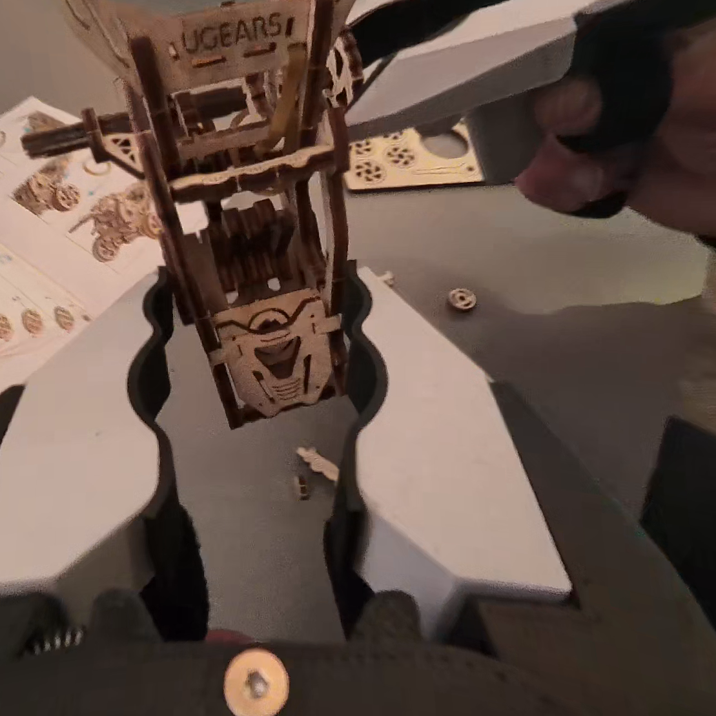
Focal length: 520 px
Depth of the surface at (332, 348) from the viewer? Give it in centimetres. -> 14 centimetres
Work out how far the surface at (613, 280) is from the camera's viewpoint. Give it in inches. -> 12 inches
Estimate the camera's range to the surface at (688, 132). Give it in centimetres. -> 19 centimetres
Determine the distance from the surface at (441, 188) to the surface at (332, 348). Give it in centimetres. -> 22 centimetres
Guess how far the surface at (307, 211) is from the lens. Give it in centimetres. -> 12 centimetres
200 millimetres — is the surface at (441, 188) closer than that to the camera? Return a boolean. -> False
